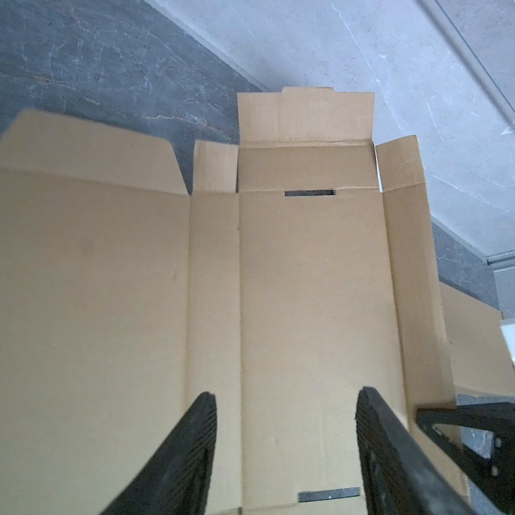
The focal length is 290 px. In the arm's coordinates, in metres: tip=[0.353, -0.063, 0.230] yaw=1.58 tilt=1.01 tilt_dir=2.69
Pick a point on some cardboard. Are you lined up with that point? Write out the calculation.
Cardboard: pixel (80, 294)
Spot straight below the gripper: (145, 387)
Error right in the picture ≈ -0.064 m
Error up in the picture ≈ 0.072 m
Picture right, in the arm's axes = (cos(yaw), sin(yaw)) = (cos(1.58), sin(1.58)) = (-0.009, 1.000)
Picture up, in the arm's axes = (-sin(yaw), cos(yaw)) = (-1.000, -0.009)
Move = error right × picture right + error up × picture up = -0.064 × (-0.009, 1.000) + 0.072 × (-1.000, -0.009) = (-0.071, -0.065) m
New position = tip + move = (0.353, -0.063) + (-0.071, -0.065) = (0.282, -0.128) m
Distance to move = √((-0.071)² + (-0.065)²) = 0.096 m
Lined up (within 0.02 m)? 0.096 ≥ 0.02, so no
